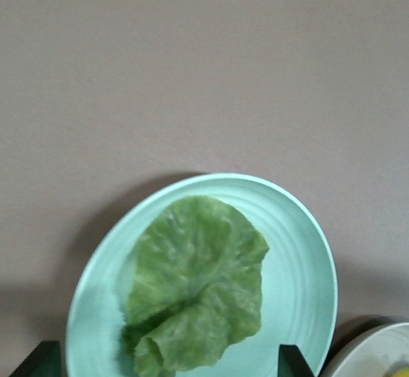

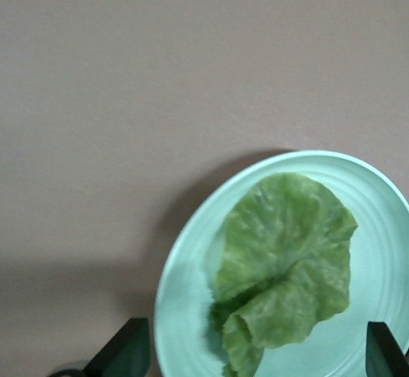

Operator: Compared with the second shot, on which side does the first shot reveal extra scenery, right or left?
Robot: Right
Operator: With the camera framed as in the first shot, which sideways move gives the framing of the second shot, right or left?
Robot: Left
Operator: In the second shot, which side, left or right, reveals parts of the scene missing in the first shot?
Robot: Left
